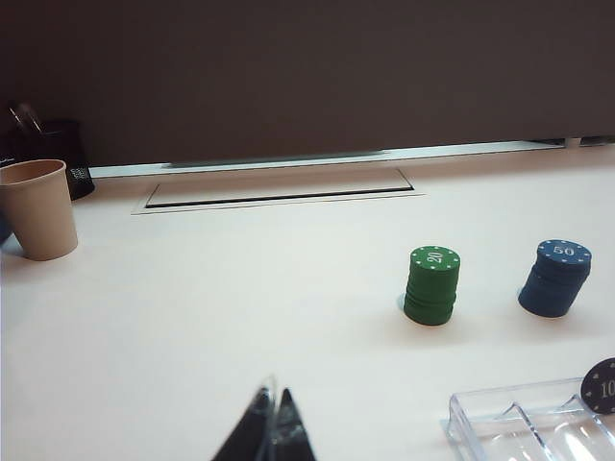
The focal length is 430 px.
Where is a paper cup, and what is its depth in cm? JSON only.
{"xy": [38, 207], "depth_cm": 43.8}
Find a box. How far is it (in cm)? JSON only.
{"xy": [501, 427], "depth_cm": 26.6}
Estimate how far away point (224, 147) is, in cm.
68.1
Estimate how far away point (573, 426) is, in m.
0.266
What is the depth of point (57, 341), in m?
0.354
